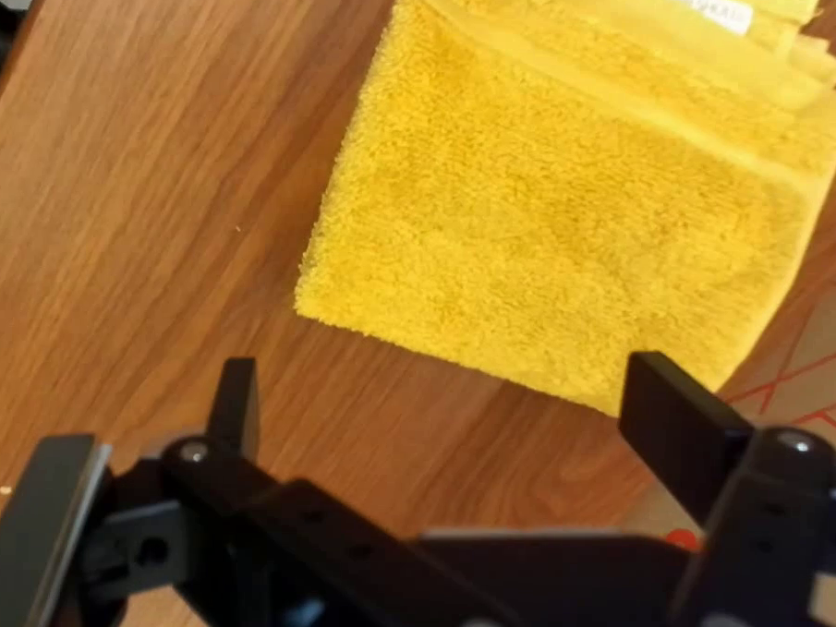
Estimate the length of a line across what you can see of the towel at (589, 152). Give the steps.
Physical size ~ 19.4 cm
Edges: (365, 80), (815, 225)
Apparent size = sqrt((815 - 365)**2 + (225 - 80)**2) = 473 px
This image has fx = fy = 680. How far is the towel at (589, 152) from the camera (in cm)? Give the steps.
Depth = focal length * physical size / apparent size = 680 * 19.4 / 473 = 27.9 cm
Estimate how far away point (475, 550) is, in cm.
9.3
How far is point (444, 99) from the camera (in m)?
0.255
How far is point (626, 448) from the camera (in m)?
0.340
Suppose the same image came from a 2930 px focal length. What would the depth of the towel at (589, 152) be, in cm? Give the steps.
Depth = focal length * physical size / apparent size = 2930 * 19.4 / 473 = 120.2 cm
